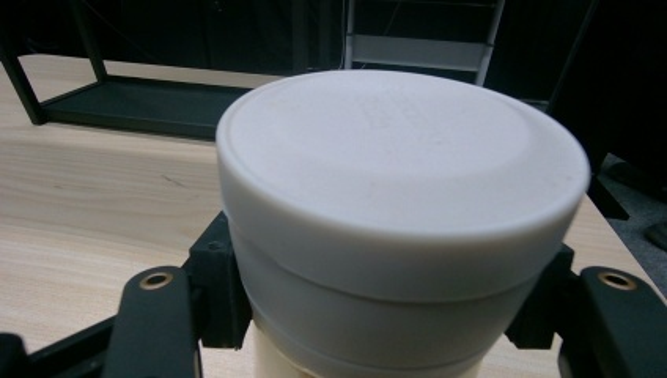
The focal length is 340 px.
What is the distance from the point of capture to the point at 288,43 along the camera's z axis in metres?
2.17

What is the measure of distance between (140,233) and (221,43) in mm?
2020

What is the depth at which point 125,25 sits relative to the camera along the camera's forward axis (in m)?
1.54

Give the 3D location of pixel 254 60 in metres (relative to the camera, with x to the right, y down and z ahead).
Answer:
(-0.524, -0.851, 2.270)

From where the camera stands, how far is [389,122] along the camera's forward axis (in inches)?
2.57

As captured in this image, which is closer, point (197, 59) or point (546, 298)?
point (546, 298)

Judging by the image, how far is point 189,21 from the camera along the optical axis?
1.69 meters

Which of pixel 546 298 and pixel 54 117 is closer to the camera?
pixel 546 298

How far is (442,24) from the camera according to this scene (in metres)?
1.81

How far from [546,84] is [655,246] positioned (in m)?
1.36

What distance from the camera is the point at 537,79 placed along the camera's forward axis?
2102 millimetres

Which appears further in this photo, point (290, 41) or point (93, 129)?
point (290, 41)

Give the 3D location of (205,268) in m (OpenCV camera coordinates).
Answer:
(-0.027, 0.017, 0.071)

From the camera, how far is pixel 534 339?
0.248 ft

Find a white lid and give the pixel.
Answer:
(401, 178)

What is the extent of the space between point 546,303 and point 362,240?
0.178ft

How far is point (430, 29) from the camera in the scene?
1838 mm

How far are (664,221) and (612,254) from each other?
4.349 feet
